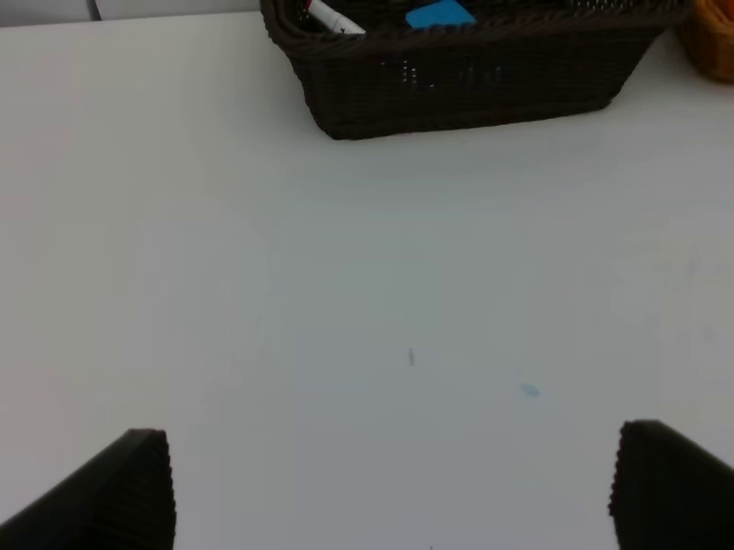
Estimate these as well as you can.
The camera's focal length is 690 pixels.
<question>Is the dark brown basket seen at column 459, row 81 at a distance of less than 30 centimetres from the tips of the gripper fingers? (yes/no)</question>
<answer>No.</answer>
